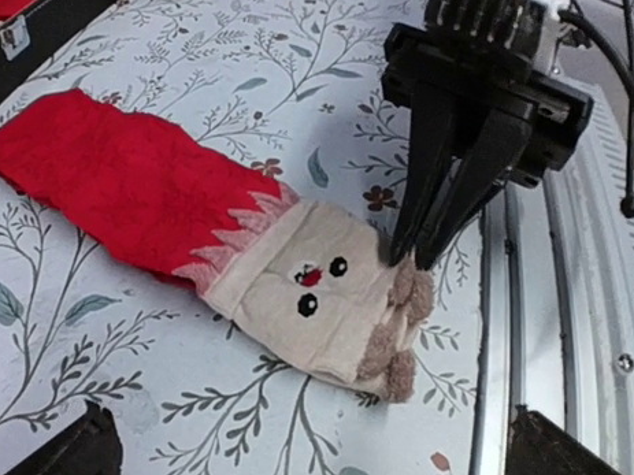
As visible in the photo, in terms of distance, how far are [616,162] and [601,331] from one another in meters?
0.156

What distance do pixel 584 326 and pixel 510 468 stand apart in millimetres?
142

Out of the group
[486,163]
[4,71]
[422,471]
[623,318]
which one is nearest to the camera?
[422,471]

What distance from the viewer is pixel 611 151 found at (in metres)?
0.298

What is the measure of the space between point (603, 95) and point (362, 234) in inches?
11.86

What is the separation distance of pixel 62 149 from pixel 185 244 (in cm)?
10.2

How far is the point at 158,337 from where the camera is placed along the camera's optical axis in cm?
18.3

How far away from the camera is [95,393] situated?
6.44 inches

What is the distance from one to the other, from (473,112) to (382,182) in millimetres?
73

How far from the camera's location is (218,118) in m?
0.272

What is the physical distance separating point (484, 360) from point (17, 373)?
19.9 cm

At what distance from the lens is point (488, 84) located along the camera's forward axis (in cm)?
18.4

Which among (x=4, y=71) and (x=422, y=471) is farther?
(x=4, y=71)

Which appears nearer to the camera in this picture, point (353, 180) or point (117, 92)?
point (353, 180)

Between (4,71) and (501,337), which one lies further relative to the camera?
(4,71)

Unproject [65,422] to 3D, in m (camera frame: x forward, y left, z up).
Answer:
(0.154, 0.097, -0.073)

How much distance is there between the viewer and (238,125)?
270 mm

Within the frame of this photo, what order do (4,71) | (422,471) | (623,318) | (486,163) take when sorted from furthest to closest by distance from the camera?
(4,71) → (623,318) → (486,163) → (422,471)

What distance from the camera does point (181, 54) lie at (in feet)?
1.040

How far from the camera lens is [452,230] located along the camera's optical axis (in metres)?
0.191

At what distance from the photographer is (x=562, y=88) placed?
0.176 m

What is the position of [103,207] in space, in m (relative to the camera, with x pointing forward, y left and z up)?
(0.205, 0.101, 0.013)

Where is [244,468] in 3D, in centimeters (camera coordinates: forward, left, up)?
(15.5, 2.6, -8.4)
